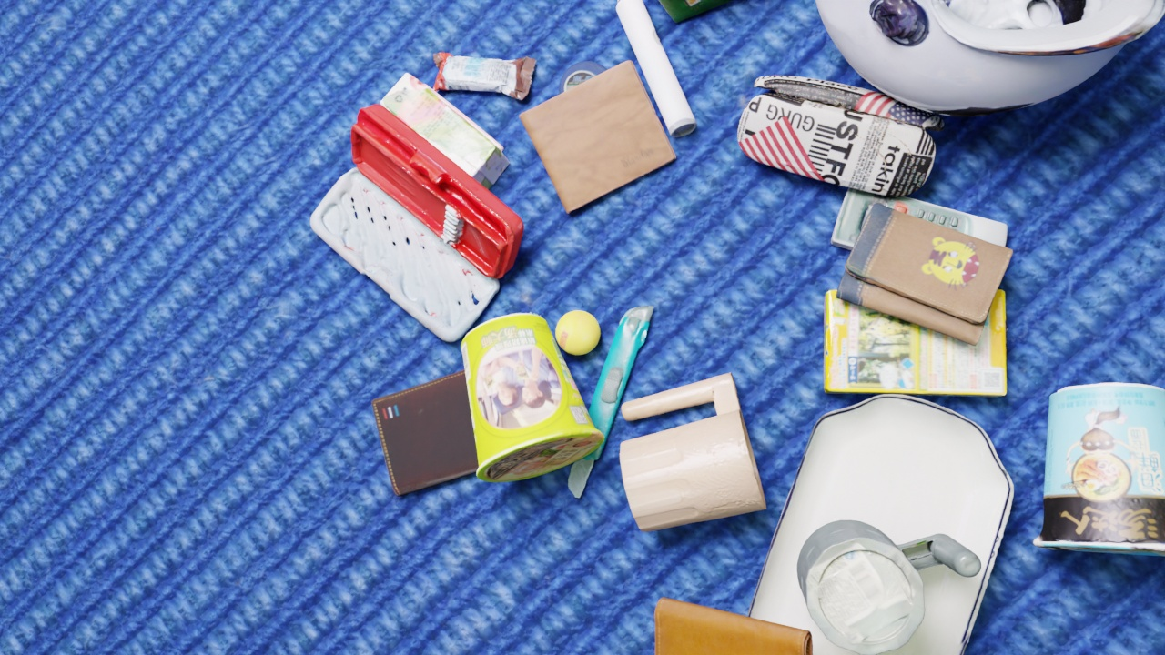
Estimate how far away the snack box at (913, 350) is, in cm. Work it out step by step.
Edges: (823, 342), (1006, 343)
Real size ≈ 15.2 cm
Size in the image = √((1006 - 823)² + (343 - 342)²) = 183 px
Focal length ≈ 840 px
Depth = focal length · real size / size in the image = 840 · 15.2 / 183 = 69.8 cm
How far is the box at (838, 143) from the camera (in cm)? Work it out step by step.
Edges: (743, 109), (935, 159)
Real size ≈ 17.0 cm
Size in the image = √((935 - 743)² + (159 - 109)²) = 198 px
Depth = focal length · real size / size in the image = 840 · 17.0 / 198 = 72.1 cm
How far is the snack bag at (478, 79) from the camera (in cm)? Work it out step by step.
Edges: (434, 61), (535, 68)
Real size ≈ 9.8 cm
Size in the image = √((535 - 434)² + (68 - 61)²) = 101 px
Depth = focal length · real size / size in the image = 840 · 9.8 / 101 = 81.5 cm
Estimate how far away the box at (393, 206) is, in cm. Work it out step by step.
Edges: (351, 133), (514, 264)
Real size ≈ 19.8 cm
Size in the image = √((514 - 351)² + (264 - 133)²) = 209 px
Depth = focal length · real size / size in the image = 840 · 19.8 / 209 = 79.6 cm
